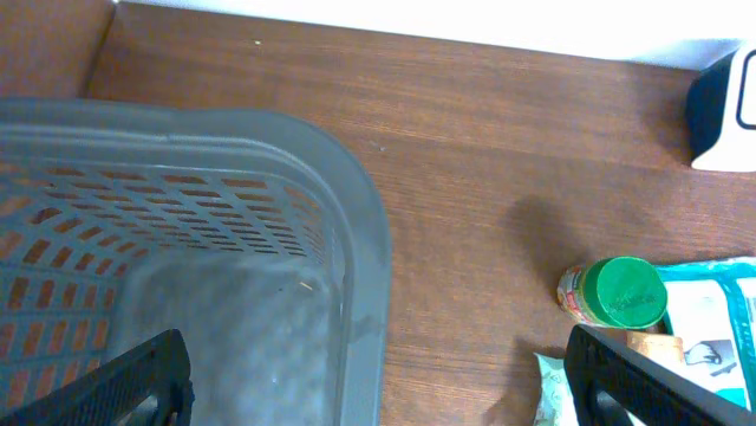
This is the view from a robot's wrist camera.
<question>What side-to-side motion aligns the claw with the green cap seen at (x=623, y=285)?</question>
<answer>right by 22.8cm</answer>
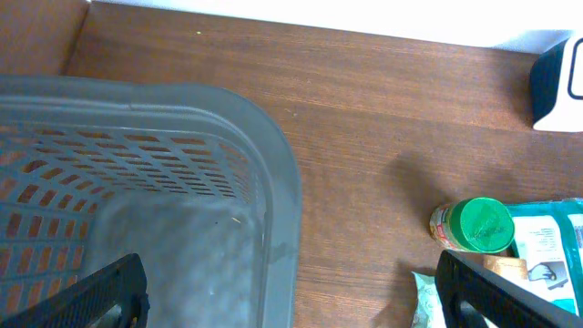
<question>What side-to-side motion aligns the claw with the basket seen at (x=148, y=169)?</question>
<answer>left by 14.6cm</answer>
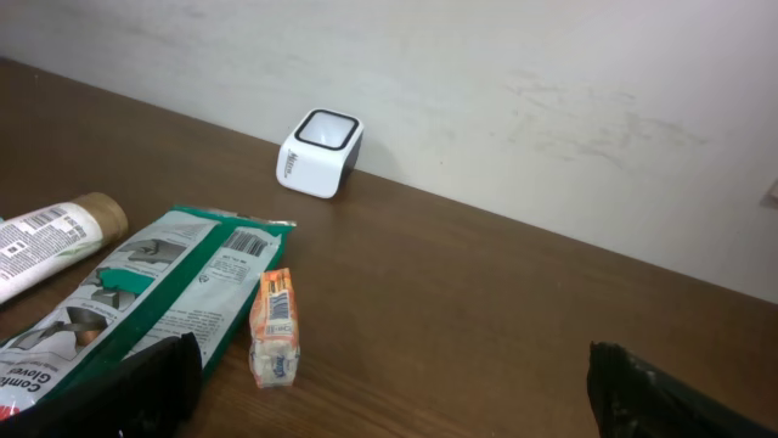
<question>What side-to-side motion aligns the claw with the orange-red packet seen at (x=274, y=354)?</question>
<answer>left by 7.4cm</answer>
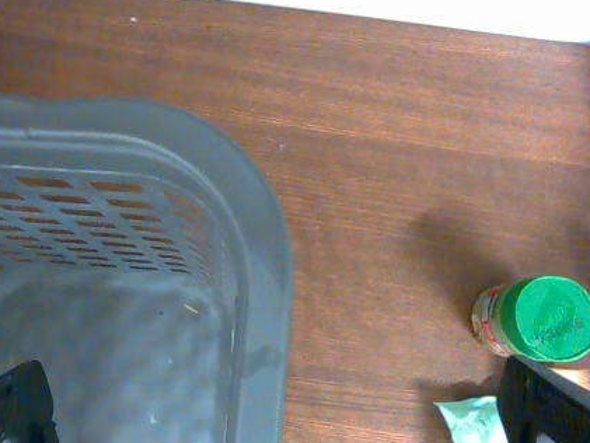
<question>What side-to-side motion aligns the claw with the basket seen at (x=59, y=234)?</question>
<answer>left by 14.7cm</answer>
